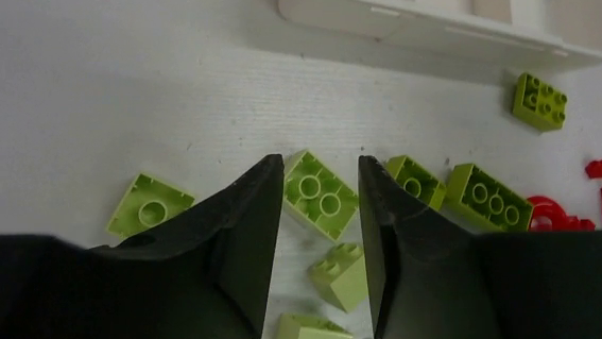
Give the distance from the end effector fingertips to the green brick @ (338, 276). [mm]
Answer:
about 99 millimeters
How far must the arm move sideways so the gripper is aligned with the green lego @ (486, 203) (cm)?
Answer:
right 10.6 centimeters
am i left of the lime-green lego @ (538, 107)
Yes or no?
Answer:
yes
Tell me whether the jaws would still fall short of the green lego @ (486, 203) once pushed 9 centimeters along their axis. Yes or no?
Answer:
no
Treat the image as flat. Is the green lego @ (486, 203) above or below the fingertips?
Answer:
below
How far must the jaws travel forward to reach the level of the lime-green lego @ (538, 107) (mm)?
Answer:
about 134 millimeters
